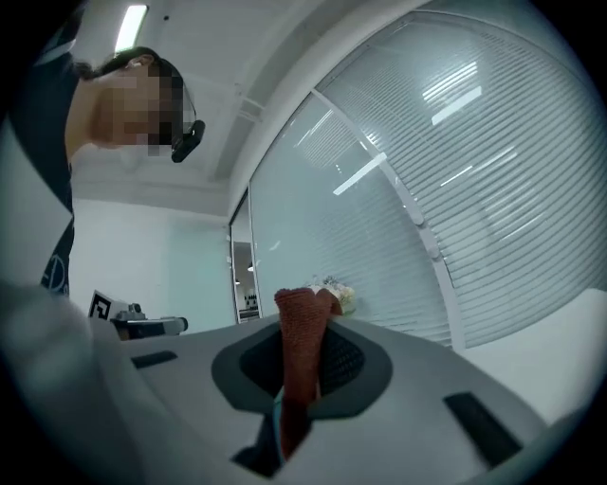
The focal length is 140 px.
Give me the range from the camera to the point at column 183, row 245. 1550 mm
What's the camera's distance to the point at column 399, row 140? 379 mm
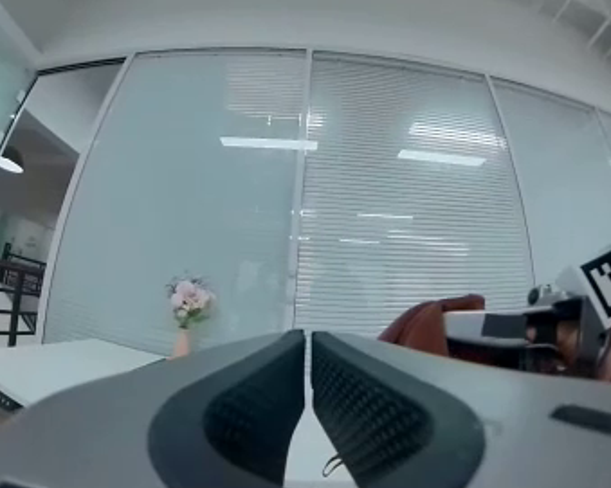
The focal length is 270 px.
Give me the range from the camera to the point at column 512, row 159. 1135 mm
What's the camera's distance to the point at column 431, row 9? 1350 mm
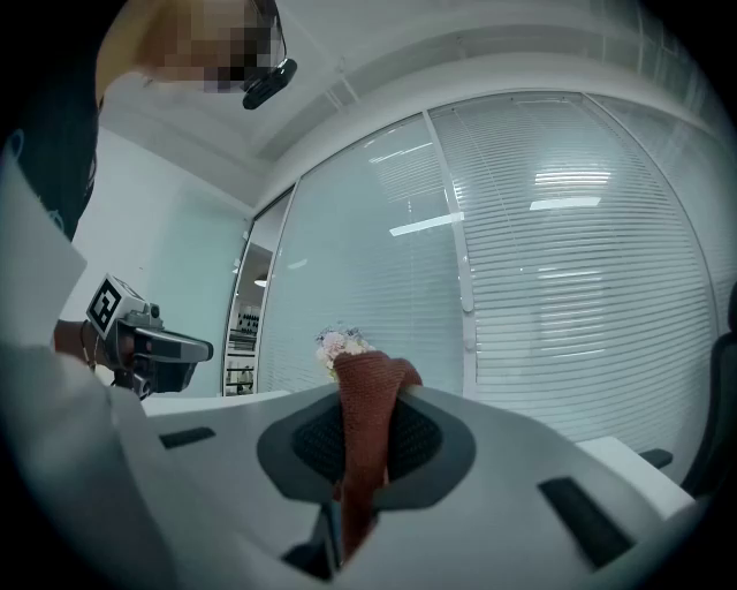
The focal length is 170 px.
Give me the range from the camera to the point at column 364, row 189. 803 mm
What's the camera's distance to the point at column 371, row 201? 752 mm
